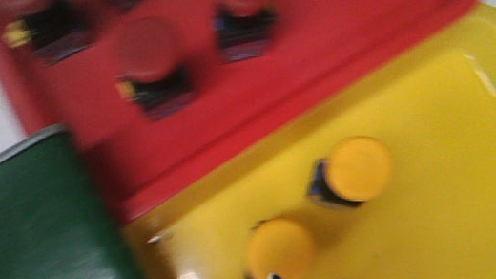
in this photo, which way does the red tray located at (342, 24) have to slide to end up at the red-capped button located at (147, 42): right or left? Left.
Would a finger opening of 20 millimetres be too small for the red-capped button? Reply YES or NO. YES.
